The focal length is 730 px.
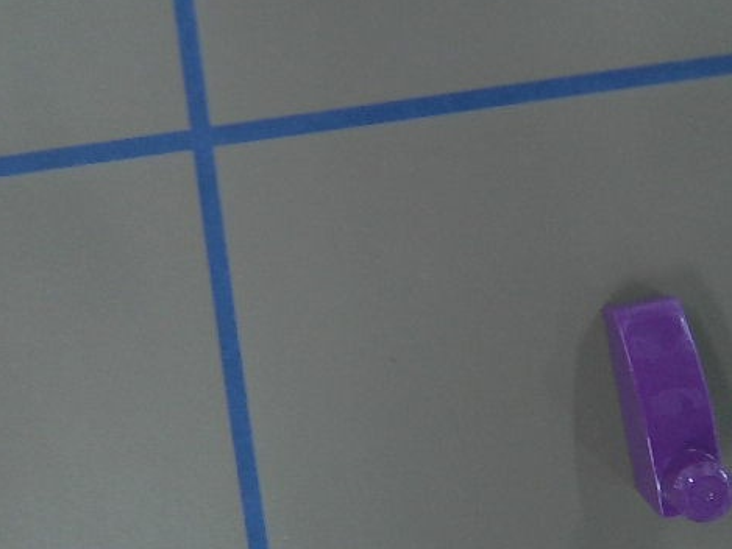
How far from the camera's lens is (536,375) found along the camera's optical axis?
0.35m

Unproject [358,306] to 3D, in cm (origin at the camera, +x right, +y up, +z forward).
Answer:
(-0.4, -1.6, 35.4)

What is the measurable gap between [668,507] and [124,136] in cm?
30.7

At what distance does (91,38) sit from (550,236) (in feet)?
0.79

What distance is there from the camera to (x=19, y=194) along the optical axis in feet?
1.19

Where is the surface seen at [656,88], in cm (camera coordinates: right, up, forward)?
(13.8, 8.9, 34.1)

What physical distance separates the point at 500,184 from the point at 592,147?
0.156 ft

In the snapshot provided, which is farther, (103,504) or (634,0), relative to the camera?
(103,504)

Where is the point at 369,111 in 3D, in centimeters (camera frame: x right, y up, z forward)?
(0.2, 7.8, 35.1)

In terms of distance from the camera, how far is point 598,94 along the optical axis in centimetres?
34.3

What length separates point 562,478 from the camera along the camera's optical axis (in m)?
0.35

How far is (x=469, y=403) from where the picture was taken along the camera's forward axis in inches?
13.88

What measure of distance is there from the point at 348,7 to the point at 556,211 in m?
0.14

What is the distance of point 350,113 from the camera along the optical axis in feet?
1.15

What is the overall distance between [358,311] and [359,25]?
0.14 metres

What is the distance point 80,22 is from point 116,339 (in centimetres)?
15.3

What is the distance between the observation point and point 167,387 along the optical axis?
0.36 m

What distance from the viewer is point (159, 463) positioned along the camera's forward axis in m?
0.36

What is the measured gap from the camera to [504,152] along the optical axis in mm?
347
